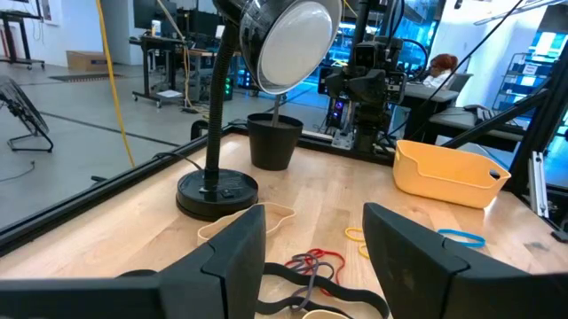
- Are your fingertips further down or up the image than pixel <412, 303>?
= up
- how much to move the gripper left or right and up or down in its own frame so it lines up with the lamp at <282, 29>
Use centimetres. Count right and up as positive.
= [-1.5, 8.2]
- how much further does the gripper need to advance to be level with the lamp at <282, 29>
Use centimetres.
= 21.1
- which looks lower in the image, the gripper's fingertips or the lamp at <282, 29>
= the gripper's fingertips
